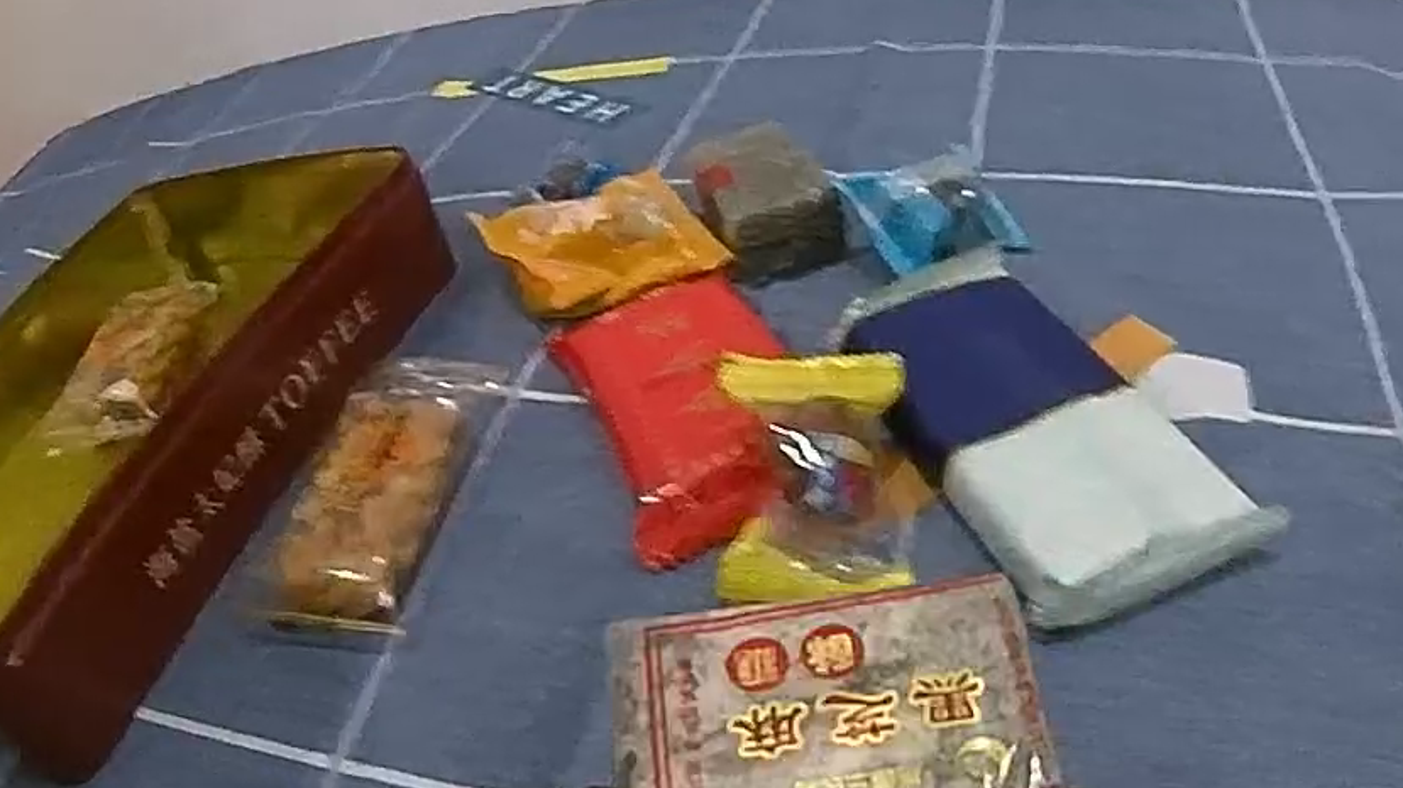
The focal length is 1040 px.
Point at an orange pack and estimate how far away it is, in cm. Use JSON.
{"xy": [601, 240], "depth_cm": 31.3}
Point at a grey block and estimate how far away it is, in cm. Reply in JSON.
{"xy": [760, 193], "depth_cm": 31.1}
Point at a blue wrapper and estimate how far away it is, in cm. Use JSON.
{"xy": [931, 213], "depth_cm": 30.0}
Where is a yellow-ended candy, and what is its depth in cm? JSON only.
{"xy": [819, 465], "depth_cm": 22.2}
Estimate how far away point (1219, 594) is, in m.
0.22
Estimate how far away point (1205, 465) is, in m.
0.23
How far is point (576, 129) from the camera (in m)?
0.43
